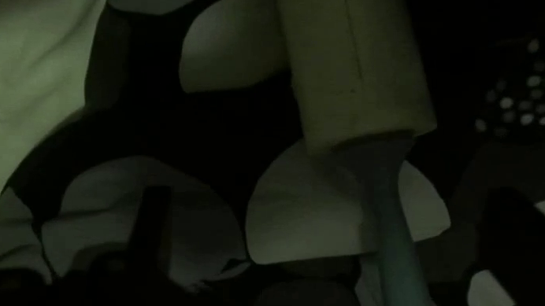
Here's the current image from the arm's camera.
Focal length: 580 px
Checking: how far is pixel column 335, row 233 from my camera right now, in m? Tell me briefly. The estimated depth of pixel column 335, row 233 from the camera is 0.312 m.
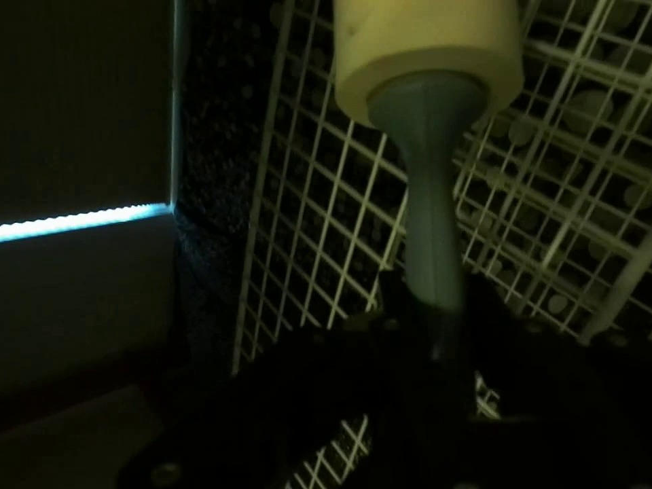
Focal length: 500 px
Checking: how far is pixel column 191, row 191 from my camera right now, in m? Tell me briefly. The estimated depth of pixel column 191, row 191 from the camera is 1.150 m.
